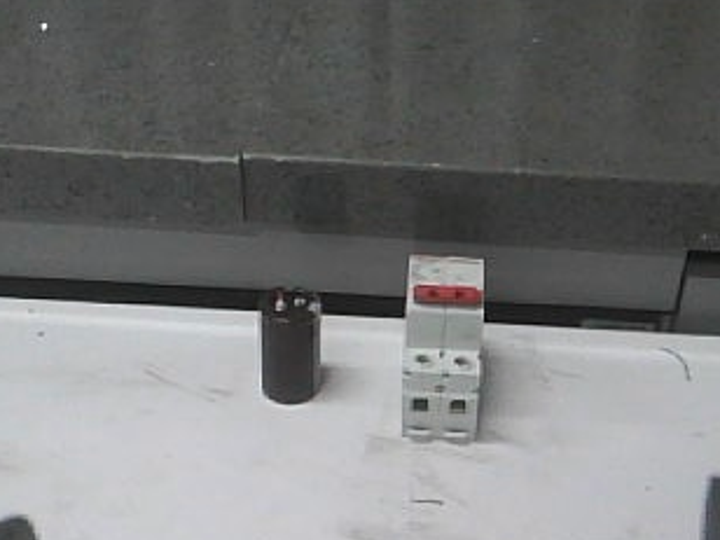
What's the distance from my viewpoint to the point at (x=118, y=43)? (Unit: millimetres) Number only.
679
Depth-wise, the point at (x=94, y=442) or the point at (x=601, y=326): which comes first?
point at (x=94, y=442)
How far from the camera would you say the point at (x=90, y=398) is? (Unit: millimetres) Number only.
559
I'd like the distance from the camera to the point at (x=59, y=326). (Unit: millimetres) Number only.
607
distance from camera to the point at (x=711, y=204)? (Unit: millimetres) Number only.
555
Need depth of the point at (x=188, y=501) from the camera. (Unit: millimetres) Number only.
502
